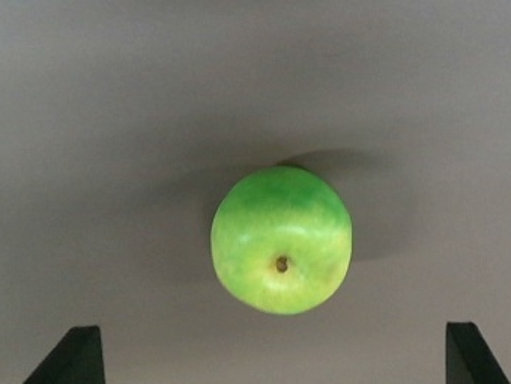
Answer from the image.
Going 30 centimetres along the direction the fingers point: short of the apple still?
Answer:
Nope
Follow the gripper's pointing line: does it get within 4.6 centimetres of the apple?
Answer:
Yep
